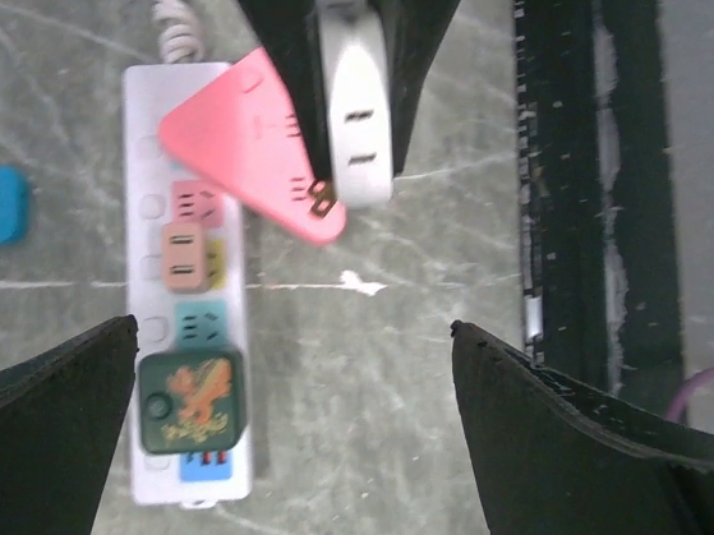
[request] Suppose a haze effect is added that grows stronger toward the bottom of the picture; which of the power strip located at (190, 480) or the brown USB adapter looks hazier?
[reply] the power strip
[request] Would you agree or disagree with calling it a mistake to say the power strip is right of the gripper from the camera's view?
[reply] agree
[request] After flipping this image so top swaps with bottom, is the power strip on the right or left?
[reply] left
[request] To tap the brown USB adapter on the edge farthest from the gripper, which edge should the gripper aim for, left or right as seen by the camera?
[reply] left
